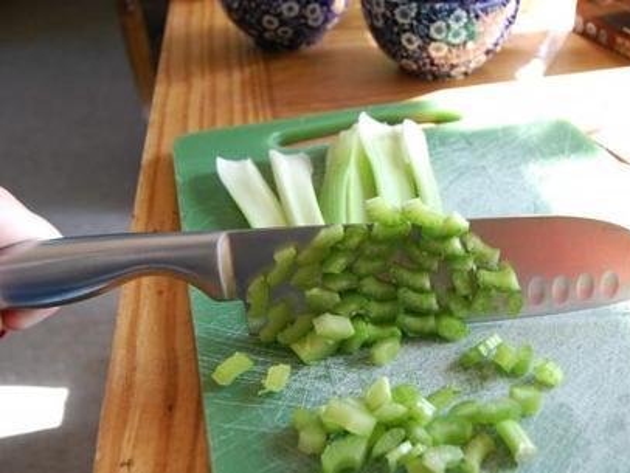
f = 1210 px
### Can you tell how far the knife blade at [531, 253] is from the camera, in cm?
46.9 centimeters.

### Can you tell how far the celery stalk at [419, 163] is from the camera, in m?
0.538 meters.

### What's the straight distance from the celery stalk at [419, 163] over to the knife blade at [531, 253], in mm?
88 millimeters.

